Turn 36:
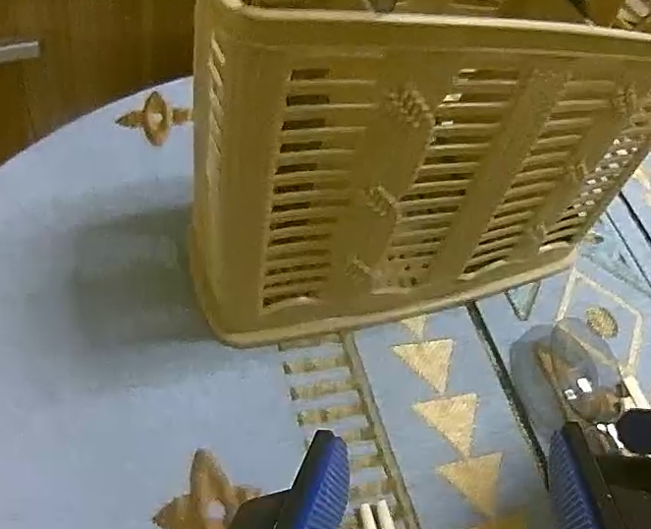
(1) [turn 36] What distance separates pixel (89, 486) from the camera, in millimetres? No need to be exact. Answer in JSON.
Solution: {"result_mm": 197}
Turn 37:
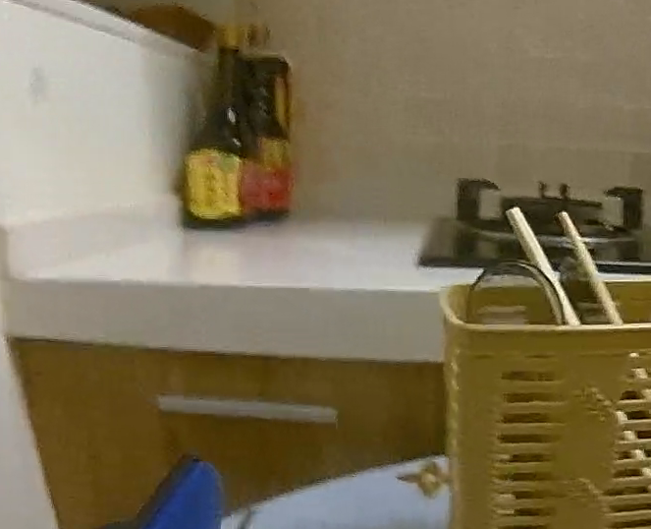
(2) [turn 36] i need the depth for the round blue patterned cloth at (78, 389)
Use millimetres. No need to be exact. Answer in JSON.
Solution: {"result_mm": 219}
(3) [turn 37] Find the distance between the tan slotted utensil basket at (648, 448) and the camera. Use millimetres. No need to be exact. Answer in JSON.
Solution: {"result_mm": 196}
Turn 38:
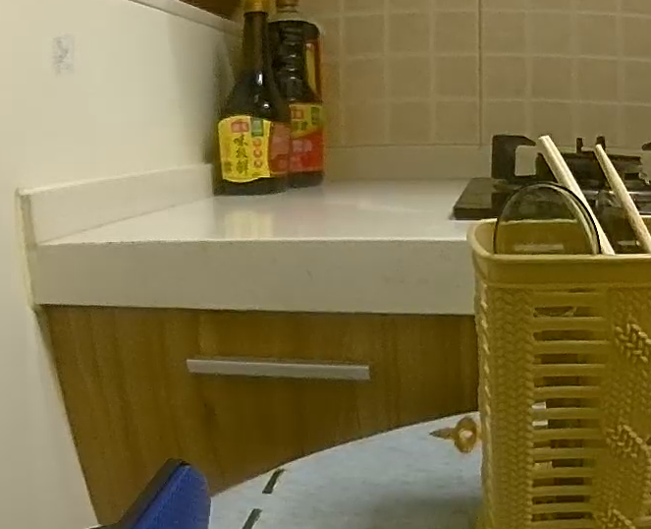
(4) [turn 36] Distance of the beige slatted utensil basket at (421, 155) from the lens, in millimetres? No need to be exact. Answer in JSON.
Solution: {"result_mm": 178}
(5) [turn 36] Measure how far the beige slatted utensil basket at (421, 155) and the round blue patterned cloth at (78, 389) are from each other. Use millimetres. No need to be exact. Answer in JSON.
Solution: {"result_mm": 154}
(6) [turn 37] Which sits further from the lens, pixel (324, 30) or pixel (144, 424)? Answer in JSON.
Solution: {"result": "pixel (324, 30)"}
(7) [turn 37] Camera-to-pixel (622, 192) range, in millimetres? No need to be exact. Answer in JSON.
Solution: {"result_mm": 665}
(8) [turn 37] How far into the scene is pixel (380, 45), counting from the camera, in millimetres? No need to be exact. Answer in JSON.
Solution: {"result_mm": 956}
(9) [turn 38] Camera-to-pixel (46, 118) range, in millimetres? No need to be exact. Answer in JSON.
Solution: {"result_mm": 497}
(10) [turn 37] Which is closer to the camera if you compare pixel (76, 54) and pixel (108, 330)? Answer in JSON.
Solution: {"result": "pixel (108, 330)"}
